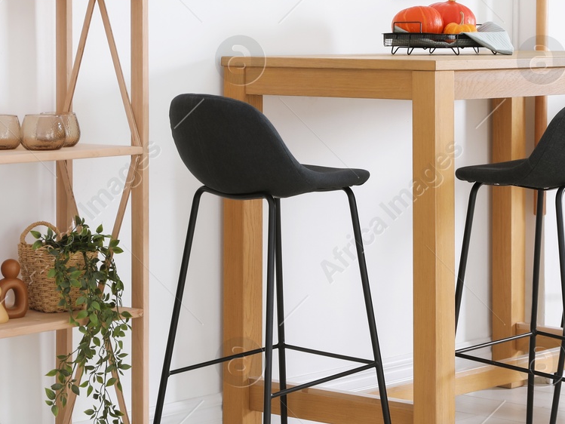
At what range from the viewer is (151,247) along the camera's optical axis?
3.64m

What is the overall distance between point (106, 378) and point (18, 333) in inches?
22.1

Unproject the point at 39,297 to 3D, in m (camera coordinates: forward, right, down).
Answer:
(3.21, -0.57, 0.20)

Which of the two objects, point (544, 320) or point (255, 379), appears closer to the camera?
point (255, 379)

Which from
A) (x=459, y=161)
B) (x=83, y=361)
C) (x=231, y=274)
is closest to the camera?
(x=83, y=361)

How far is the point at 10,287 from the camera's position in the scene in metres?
3.16

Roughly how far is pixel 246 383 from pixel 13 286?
0.87 m

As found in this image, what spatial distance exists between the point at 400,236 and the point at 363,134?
366mm

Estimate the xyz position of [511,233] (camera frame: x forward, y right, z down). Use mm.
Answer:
(4444, 769, 73)

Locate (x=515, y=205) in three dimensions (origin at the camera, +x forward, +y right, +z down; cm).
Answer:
(446, 79, -2)

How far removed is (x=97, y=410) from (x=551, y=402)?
162 cm

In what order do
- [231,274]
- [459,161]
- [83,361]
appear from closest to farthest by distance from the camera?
[83,361], [231,274], [459,161]

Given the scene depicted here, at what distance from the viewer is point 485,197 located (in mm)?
4548

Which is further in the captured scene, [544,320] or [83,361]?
[544,320]

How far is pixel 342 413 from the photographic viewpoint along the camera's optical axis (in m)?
3.56

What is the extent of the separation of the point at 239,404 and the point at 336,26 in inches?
46.1

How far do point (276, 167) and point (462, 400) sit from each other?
5.14ft

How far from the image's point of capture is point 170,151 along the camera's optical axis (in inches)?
144

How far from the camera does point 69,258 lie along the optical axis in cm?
316

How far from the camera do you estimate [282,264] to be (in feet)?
12.7

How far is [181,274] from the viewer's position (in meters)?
3.37

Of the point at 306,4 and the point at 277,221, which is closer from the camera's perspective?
the point at 277,221

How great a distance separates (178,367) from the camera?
372cm
